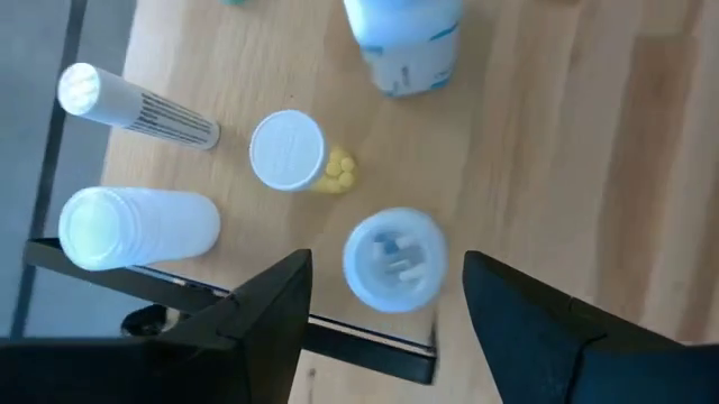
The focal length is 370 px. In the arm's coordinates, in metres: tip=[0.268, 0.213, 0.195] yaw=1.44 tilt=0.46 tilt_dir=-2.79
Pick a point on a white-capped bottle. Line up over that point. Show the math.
White-capped bottle: pixel (406, 29)
Where the gripper would land: (412, 254)
Gap right in the image ≈ 0.004 m
Gap up in the image ≈ 0.073 m
Image right, in the arm's axes = (cos(yaw), sin(yaw)) = (cos(1.44), sin(1.44)) = (0.130, 0.991)
Image up, in the arm's axes = (-sin(yaw), cos(yaw)) = (-0.991, 0.130)
Move = gap right × image right + gap up × image up = 0.004 × (0.130, 0.991) + 0.073 × (-0.991, 0.130) = (-0.072, 0.013) m
Target = tip + move = (0.268, 0.213) + (-0.072, 0.013) = (0.196, 0.226) m
Distance to move = √((-0.072)² + 0.013²) = 0.073 m
Lined up to begin with (within 0.02 m)? 0.073 ≥ 0.02, so no
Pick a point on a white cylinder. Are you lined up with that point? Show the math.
White cylinder: pixel (98, 97)
Where the gripper would land: (412, 254)
Gap right in the image ≈ -0.098 m
Gap up in the image ≈ 0.057 m
Image right, in the arm's axes = (cos(yaw), sin(yaw)) = (cos(1.44), sin(1.44)) = (0.130, 0.991)
Image up, in the arm's axes = (-sin(yaw), cos(yaw)) = (-0.991, 0.130)
Move = gap right × image right + gap up × image up = -0.098 × (0.130, 0.991) + 0.057 × (-0.991, 0.130) = (-0.069, -0.090) m
Target = tip + move = (0.268, 0.213) + (-0.069, -0.090) = (0.199, 0.123) m
Distance to move = √((-0.069)² + (-0.090)²) = 0.113 m
Lined up (within 0.02 m)? 0.113 ≥ 0.02, so no
